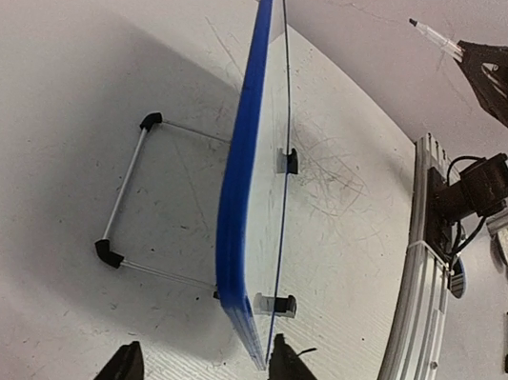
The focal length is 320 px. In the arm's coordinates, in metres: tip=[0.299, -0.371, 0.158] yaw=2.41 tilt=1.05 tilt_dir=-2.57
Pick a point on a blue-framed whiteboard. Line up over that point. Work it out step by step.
Blue-framed whiteboard: at (254, 187)
Going straight down, the gripper lands at: (124, 360)
Offset right in the image ≈ -0.009 m (measured in the arm's xy plane; from this camera angle, the point appears right of the landing spot)
Offset up in the image ≈ 0.037 m
Image right, in the arm's axes = (cos(yaw), sin(yaw)) = (cos(2.41), sin(2.41)) = (-0.744, 0.668)
Image up, in the arm's axes = (-sin(yaw), cos(yaw)) = (-0.668, -0.744)
Move = offset right × image right + offset up × image up = -0.009 × (-0.744, 0.668) + 0.037 × (-0.668, -0.744) = (-0.018, -0.034) m
Goal = tip + move = (0.299, -0.371) + (-0.018, -0.034) = (0.281, -0.405) m
Distance to move = √((-0.018)² + (-0.034)²) = 0.038 m
Lined up already (within 0.02 m)? 0.038 ≥ 0.02, so no
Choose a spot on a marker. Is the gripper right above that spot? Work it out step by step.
Marker: at (447, 46)
Going straight down, the gripper lands at: (124, 360)
Offset right in the image ≈ 0.153 m
Offset up in the image ≈ 0.179 m
Image right, in the arm's axes = (cos(yaw), sin(yaw)) = (cos(2.41), sin(2.41)) = (-0.744, 0.668)
Image up, in the arm's axes = (-sin(yaw), cos(yaw)) = (-0.668, -0.744)
Move = offset right × image right + offset up × image up = 0.153 × (-0.744, 0.668) + 0.179 × (-0.668, -0.744) = (-0.233, -0.031) m
Goal = tip + move = (0.299, -0.371) + (-0.233, -0.031) = (0.066, -0.402) m
Distance to move = √((-0.233)² + (-0.031)²) = 0.235 m
Lined up (within 0.02 m)? 0.235 ≥ 0.02, so no
